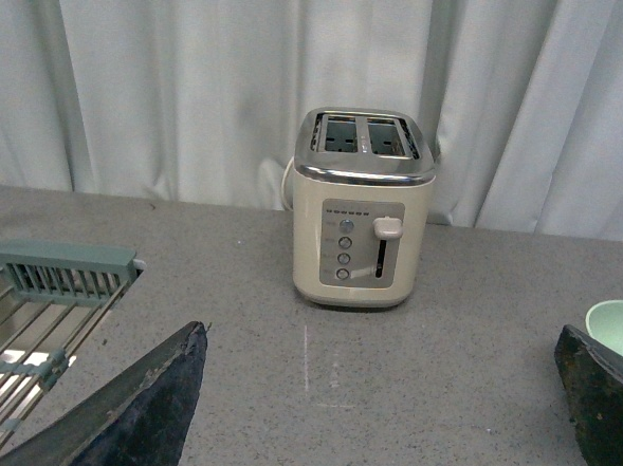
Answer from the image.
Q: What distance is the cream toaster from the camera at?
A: 16.4 inches
